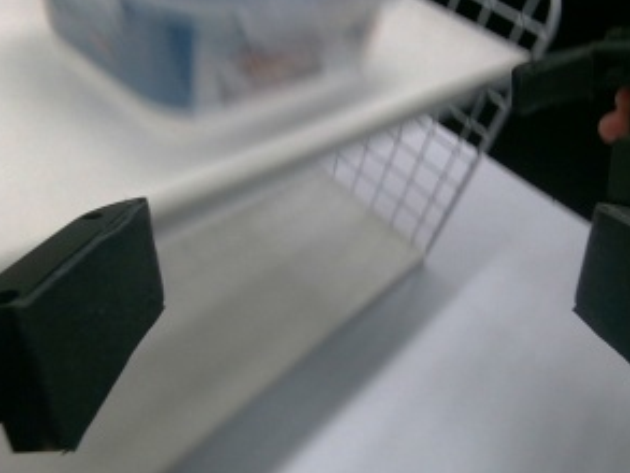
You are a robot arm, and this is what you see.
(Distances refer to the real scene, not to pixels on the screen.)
spatial distance pixel x=592, y=465 to pixel x=274, y=237:
298 millimetres
foreground pick, pixel x=592, y=465 vs pixel x=510, y=306:
Pixel x=592, y=465
pixel x=274, y=237 distance from viewpoint:
409 millimetres
distance camera to pixel x=287, y=431:
296 millimetres
pixel x=295, y=342 depth from viewpoint:
341 millimetres
